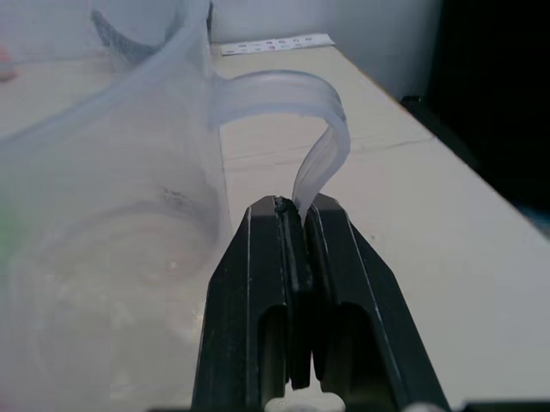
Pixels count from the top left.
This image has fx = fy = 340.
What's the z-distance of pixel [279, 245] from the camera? About 6.6 centimetres.
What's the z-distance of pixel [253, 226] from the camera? About 7.1 centimetres.
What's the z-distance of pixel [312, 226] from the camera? About 7.0 centimetres.
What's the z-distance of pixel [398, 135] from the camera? About 35.0 centimetres.
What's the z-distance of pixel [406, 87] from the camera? About 84.4 centimetres.
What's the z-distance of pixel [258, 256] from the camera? About 6.4 centimetres.
